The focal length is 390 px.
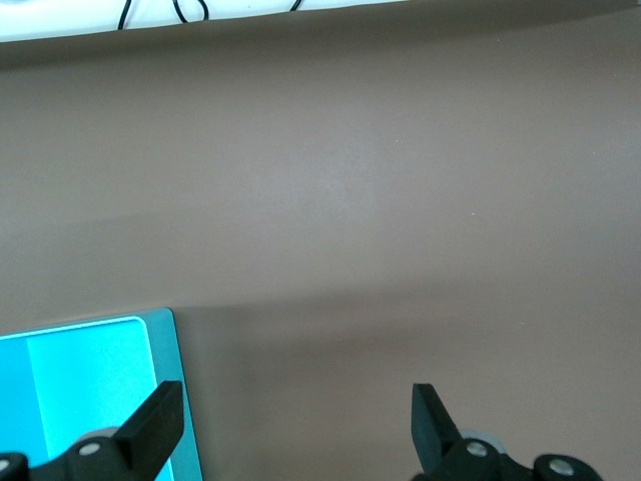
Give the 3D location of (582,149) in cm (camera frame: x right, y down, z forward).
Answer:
(36.9, -13.5, 54.8)

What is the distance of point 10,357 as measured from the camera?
530 mm

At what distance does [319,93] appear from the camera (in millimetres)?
548

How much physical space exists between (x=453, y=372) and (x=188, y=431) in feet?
1.272

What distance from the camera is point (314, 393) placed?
568 mm

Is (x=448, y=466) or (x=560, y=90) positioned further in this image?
(x=560, y=90)

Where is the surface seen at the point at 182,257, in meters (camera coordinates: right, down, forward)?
(-0.204, 0.018, 0.561)

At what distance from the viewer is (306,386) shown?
0.568 meters

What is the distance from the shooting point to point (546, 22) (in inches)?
21.25

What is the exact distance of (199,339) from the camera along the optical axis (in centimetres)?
56.6

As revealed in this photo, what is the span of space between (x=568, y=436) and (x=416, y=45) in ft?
1.999

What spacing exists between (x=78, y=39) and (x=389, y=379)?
660mm

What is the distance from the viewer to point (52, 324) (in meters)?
0.567

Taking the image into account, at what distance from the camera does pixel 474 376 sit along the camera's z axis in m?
0.565

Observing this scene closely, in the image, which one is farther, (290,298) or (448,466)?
(290,298)

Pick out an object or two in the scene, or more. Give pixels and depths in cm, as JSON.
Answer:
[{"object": "turquoise bin", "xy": [161, 342], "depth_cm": 50.2}]

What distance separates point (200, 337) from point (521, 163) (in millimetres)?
525
